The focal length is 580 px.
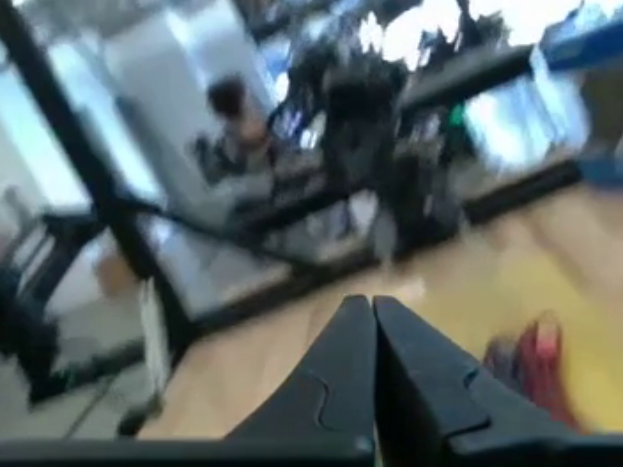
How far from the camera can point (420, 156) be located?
58.4 cm

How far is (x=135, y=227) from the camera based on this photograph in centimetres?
78.7

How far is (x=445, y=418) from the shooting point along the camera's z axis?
0.063 metres

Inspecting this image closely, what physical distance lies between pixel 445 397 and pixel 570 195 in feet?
2.329

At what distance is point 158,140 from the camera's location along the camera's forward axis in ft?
12.621

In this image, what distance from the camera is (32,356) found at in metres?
0.873

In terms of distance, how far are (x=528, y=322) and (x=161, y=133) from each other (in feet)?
11.901

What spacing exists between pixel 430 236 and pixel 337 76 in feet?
0.885

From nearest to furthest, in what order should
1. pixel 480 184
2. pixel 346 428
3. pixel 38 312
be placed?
pixel 346 428
pixel 480 184
pixel 38 312

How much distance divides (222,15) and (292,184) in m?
3.386

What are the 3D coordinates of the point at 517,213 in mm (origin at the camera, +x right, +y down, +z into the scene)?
(263, -26, 726)

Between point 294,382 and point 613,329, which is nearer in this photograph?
point 294,382

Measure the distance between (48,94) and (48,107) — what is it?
16 mm

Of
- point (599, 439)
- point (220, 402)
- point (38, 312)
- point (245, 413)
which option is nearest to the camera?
point (599, 439)

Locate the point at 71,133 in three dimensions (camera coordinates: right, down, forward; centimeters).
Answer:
(-31.3, -13.1, 75.0)

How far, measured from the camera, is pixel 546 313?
48.9 cm

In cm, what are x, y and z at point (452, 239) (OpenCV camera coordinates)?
(18.2, 0.8, 74.1)

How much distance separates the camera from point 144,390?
72.8cm

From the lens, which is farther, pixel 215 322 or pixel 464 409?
pixel 215 322

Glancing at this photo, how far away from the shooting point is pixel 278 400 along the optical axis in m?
0.066

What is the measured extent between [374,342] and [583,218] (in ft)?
2.015

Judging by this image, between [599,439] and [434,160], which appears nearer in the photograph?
[599,439]

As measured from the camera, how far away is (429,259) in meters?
0.724
